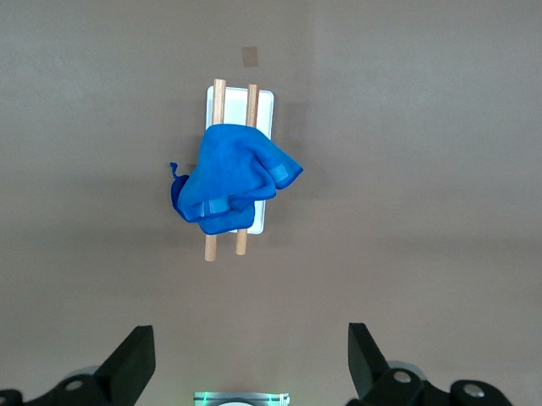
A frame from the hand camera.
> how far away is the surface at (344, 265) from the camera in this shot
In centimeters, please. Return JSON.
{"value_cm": 61.0}
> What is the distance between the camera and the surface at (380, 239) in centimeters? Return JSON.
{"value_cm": 60.0}
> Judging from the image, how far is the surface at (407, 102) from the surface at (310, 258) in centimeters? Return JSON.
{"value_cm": 31.6}
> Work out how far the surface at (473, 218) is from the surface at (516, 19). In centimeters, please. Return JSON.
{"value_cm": 33.0}
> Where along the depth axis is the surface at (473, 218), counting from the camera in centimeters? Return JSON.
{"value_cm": 59.8}
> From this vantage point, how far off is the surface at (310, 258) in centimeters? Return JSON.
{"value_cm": 60.4}
